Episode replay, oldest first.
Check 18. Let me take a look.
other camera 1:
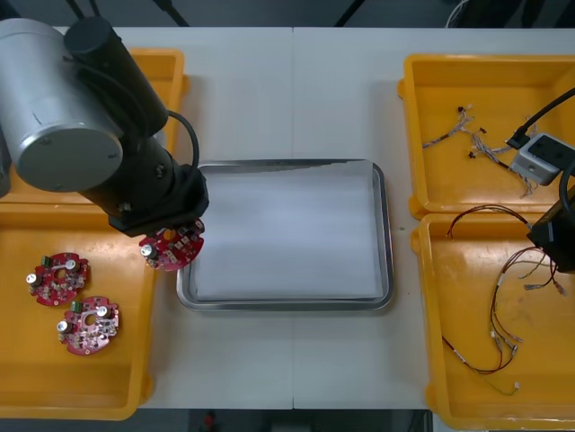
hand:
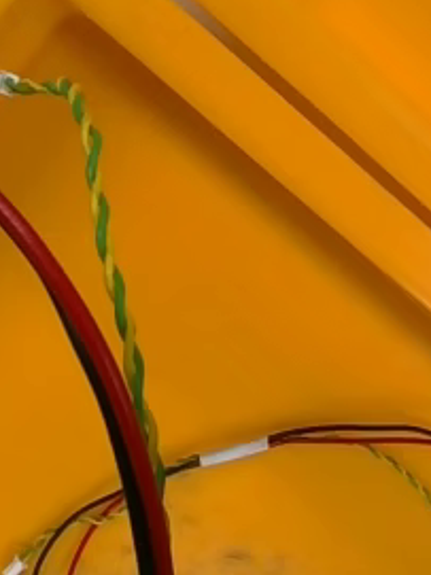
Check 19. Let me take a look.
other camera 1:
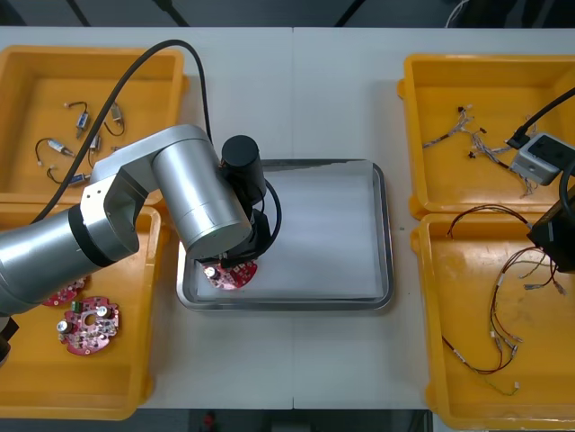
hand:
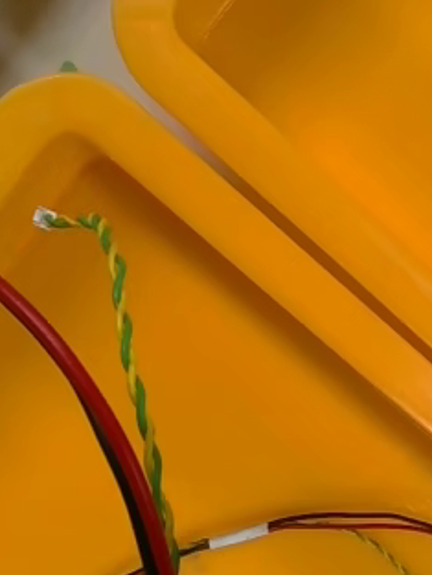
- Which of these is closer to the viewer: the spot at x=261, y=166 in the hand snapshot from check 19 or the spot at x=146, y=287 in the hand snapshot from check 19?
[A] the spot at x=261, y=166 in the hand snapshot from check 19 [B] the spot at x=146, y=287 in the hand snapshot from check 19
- [A]
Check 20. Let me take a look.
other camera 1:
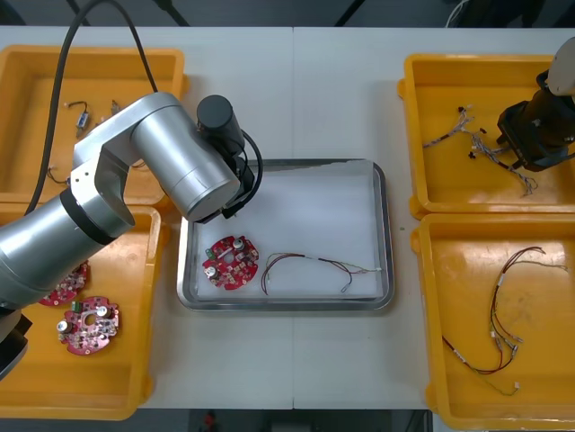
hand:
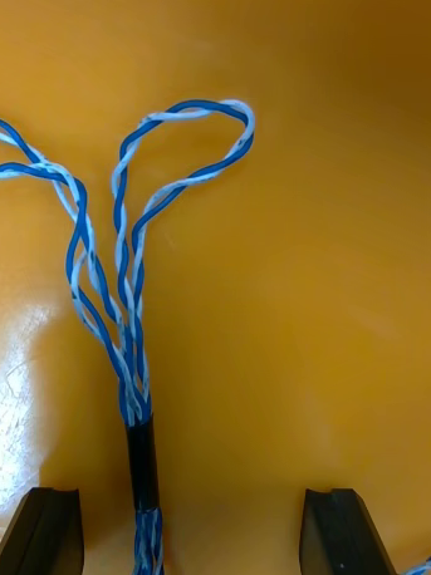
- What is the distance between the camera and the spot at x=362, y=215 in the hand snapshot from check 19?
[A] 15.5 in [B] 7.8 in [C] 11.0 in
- [B]
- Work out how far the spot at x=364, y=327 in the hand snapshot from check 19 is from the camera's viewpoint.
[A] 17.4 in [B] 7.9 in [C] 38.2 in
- [B]
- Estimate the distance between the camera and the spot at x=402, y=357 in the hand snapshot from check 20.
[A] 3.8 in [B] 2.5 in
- [A]
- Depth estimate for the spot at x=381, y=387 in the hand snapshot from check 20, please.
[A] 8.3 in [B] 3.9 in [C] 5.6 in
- [B]
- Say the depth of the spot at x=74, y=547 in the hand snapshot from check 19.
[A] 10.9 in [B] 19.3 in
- [A]
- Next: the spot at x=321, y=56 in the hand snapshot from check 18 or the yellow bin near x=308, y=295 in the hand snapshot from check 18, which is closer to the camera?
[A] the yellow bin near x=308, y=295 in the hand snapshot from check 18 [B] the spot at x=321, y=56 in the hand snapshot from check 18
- [B]
